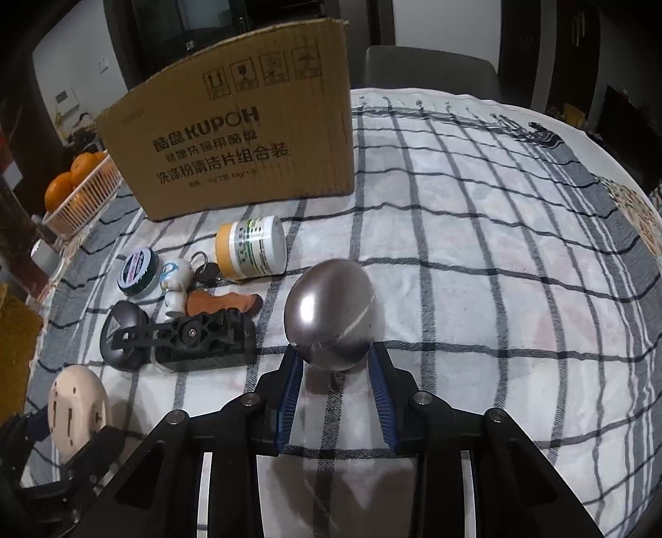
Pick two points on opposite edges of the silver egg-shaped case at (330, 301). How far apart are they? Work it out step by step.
Physical size ≈ 5.3 cm
Edge pixels: (327, 370), (332, 259)
Apparent size = √((332 − 327)² + (370 − 259)²) = 111 px
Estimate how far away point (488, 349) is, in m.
0.127
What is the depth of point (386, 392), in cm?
8.2
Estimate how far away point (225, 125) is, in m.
0.147
